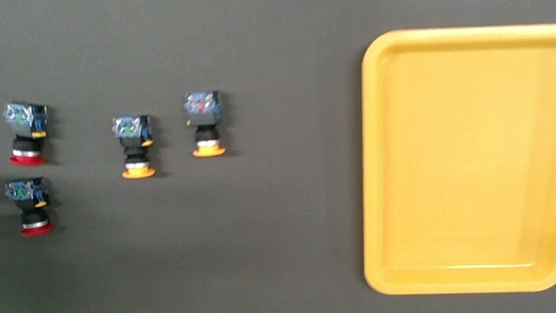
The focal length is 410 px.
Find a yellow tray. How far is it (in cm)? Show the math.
Location: (479, 114)
Edge pixels: (482, 28), (485, 292)
Size in pixels = √((485 − 482)² + (292 − 28)²) = 264 px
Physical size ≈ 33.5 cm
Depth = focal length × physical size ÷ size in pixels = 410 × 33.5 ÷ 264 = 52.0 cm
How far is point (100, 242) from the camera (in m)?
0.590
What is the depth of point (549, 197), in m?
0.533
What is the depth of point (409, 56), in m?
0.484
